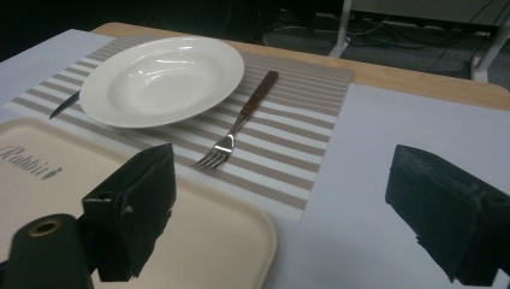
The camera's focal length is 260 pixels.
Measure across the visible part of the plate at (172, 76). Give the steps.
Physical size ~ 20.7 cm
Opposite edges: (82, 105), (242, 59)
Apparent size = sqrt((242 - 82)**2 + (105 - 59)**2) = 166 px
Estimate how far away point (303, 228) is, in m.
0.227
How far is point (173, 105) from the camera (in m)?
0.344
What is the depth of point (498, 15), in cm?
123.5
